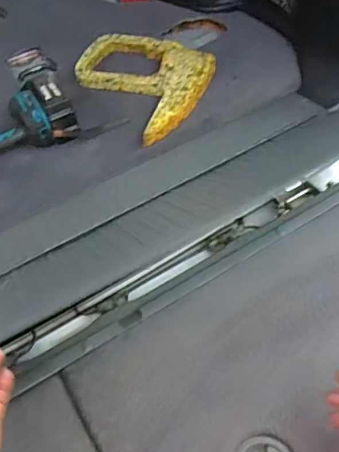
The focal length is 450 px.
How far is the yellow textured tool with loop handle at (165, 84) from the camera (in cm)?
83.5
